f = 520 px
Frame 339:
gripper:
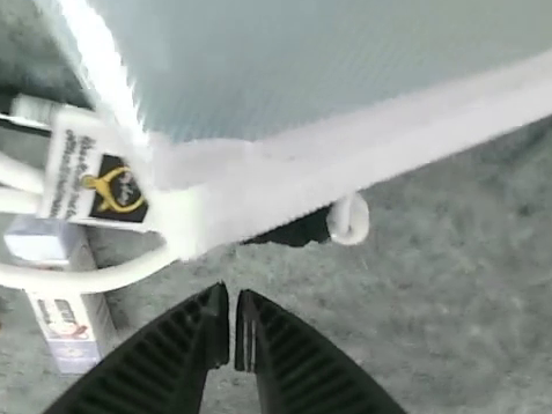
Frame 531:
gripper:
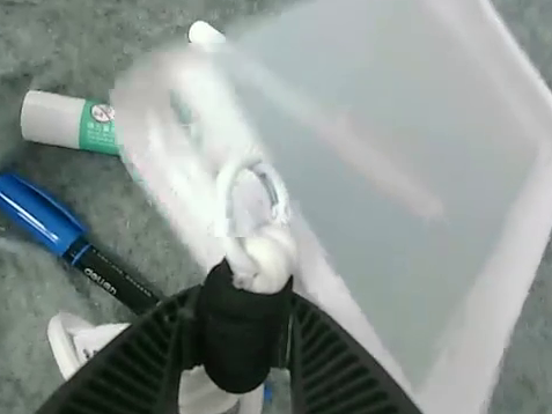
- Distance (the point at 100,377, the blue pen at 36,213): 135 mm
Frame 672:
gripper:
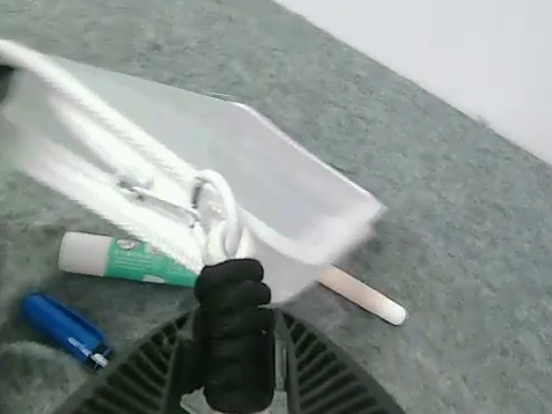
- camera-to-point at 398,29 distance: 471 mm
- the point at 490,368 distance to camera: 300 mm
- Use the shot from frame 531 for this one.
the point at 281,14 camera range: 265 mm
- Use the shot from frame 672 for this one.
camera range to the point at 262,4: 508 mm
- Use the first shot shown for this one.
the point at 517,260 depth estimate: 158 mm
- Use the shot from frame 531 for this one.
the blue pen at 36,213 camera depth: 206 mm
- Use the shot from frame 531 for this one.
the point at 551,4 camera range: 324 mm
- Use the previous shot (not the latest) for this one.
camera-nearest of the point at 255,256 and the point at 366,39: the point at 255,256
